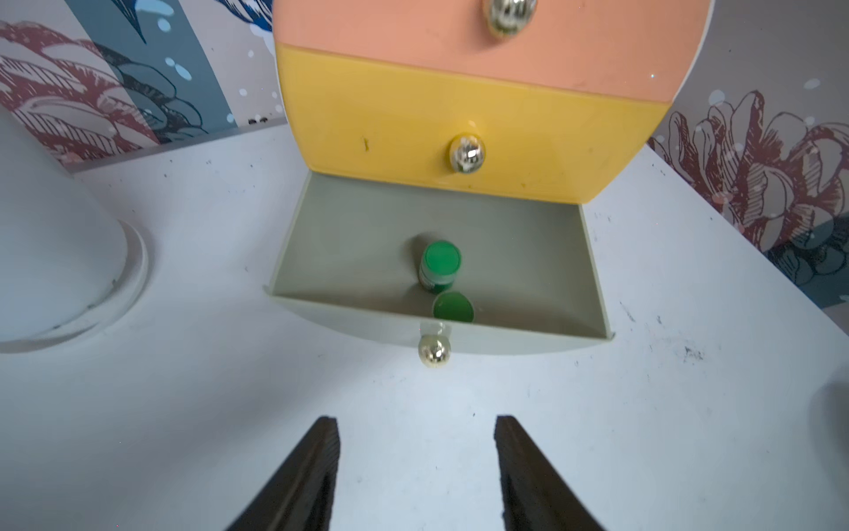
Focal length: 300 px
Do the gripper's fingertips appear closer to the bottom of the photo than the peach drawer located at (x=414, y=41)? Yes.
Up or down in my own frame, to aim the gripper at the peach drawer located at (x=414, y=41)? Shift up.
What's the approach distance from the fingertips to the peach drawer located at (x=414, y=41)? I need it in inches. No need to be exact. The peach drawer located at (x=414, y=41): 4 inches.
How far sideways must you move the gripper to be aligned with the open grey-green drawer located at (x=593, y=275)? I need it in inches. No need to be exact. About 5 inches right.
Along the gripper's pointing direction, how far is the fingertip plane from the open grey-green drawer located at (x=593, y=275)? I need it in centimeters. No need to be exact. Estimated 12 centimeters.
